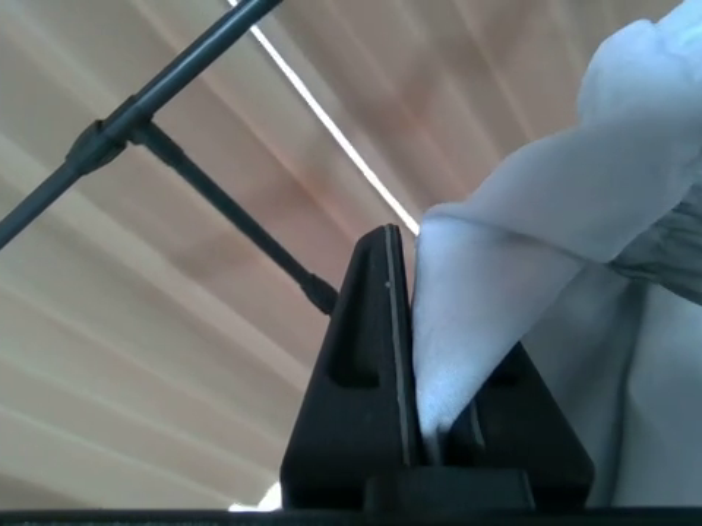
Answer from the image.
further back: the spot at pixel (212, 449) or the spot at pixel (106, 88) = spot at pixel (212, 449)
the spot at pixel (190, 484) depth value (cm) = 137
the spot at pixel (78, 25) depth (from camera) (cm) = 63
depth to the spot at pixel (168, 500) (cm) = 138
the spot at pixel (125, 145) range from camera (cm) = 44
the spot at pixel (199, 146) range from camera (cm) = 77
